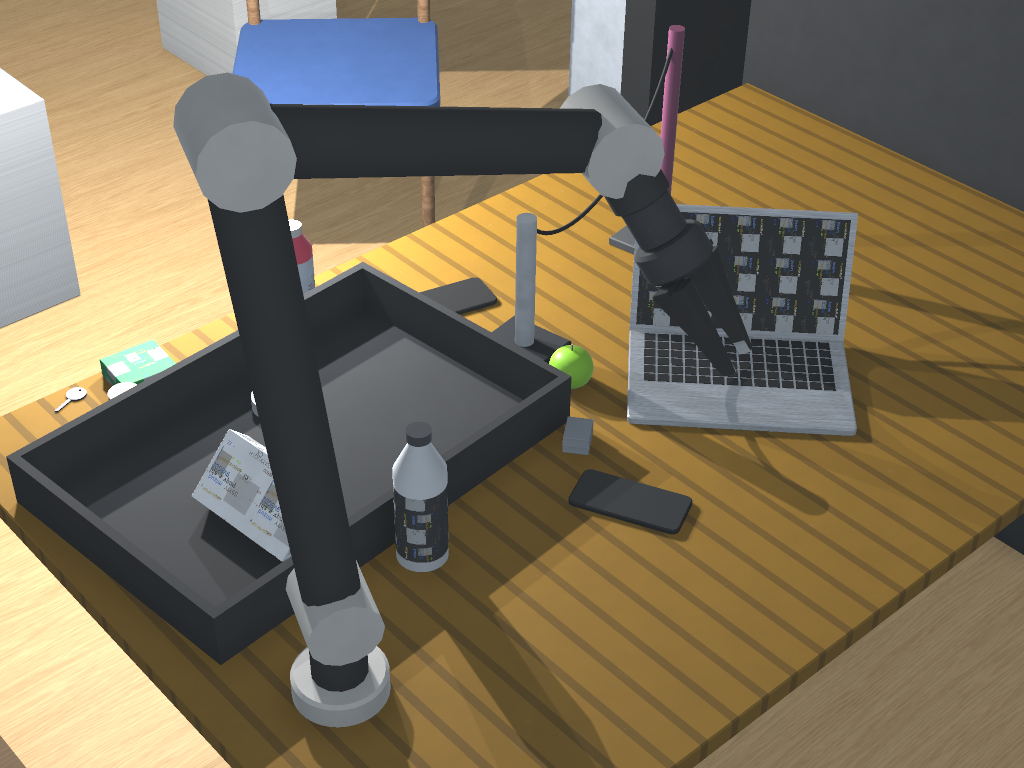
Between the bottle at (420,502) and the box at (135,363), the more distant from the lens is the box.
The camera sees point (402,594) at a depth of 6.1ft.
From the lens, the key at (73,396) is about 7.1ft away.
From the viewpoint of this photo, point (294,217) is 12.3ft away.
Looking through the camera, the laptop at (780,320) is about 7.4ft away.
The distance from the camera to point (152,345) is 7.2ft.
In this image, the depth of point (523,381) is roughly 7.0ft.
